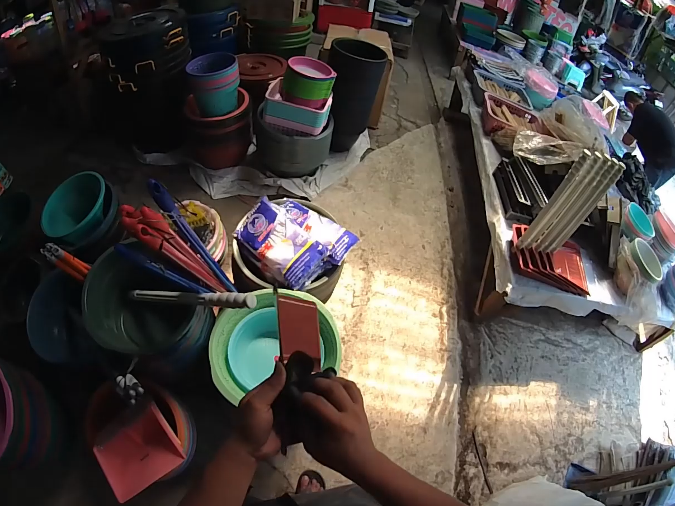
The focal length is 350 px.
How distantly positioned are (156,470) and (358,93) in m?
1.868

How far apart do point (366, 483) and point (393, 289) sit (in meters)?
1.277

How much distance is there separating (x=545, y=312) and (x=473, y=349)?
1.598 ft

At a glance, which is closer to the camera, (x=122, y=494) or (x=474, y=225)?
(x=122, y=494)

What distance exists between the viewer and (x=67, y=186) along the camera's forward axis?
105.9cm

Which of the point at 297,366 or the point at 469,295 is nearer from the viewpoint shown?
the point at 297,366

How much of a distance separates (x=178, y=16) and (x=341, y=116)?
1.054 m

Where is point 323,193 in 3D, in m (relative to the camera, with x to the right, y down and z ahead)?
(-0.074, -0.317, 1.835)

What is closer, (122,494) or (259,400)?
(259,400)

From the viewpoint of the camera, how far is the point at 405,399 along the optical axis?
131.8cm

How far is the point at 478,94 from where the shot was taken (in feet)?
6.178

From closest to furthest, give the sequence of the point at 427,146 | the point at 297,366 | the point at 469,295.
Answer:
the point at 297,366 < the point at 469,295 < the point at 427,146

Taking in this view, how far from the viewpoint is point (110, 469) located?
0.688 metres

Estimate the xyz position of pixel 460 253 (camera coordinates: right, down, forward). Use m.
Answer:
(0.667, 0.000, 1.787)

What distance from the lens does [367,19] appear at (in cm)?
267.9

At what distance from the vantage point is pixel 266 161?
5.717ft

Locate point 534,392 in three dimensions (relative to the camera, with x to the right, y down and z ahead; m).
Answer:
(0.943, 0.651, 1.339)

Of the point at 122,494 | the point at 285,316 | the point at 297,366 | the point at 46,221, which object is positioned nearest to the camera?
the point at 297,366

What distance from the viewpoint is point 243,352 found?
99.0cm

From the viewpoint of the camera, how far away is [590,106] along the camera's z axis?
6.438ft

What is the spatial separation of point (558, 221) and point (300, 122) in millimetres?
1198

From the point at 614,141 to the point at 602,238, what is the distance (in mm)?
1221

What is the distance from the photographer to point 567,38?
234.6 centimetres
